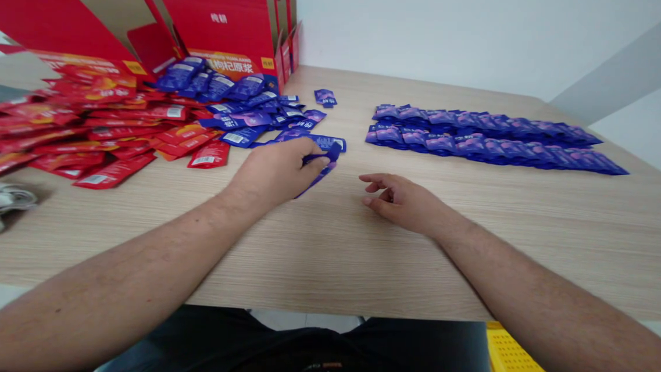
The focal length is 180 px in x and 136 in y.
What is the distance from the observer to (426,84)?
2.387ft

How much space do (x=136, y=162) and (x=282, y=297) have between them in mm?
383

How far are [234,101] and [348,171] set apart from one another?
35.8 cm

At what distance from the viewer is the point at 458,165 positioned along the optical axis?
422mm

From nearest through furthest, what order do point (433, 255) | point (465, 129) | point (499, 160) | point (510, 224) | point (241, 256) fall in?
point (241, 256) < point (433, 255) < point (510, 224) < point (499, 160) < point (465, 129)

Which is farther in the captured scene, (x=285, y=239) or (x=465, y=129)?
(x=465, y=129)

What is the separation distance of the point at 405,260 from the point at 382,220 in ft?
0.262

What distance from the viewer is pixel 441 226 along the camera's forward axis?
8.71 inches

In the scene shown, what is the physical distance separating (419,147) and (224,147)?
1.430 ft

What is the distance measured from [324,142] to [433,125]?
33.1 cm

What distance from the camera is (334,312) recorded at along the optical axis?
208mm

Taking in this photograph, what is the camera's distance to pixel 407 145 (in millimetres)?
429

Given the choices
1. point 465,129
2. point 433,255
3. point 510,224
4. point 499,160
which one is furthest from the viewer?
point 465,129

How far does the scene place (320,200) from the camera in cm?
31.4

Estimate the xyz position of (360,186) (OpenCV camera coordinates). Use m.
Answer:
(0.056, 0.001, 0.340)

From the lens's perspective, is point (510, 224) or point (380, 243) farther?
point (510, 224)

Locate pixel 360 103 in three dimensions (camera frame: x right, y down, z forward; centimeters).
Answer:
(9.6, -35.4, 58.4)

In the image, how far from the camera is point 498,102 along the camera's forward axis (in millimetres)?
759

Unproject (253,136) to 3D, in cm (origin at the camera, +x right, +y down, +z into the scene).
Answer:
(-16.9, -14.5, 39.2)

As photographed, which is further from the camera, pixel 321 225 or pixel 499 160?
pixel 499 160

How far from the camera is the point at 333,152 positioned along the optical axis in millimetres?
246

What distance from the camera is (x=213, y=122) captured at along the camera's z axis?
37.2cm

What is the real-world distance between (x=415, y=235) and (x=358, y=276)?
4.71 inches
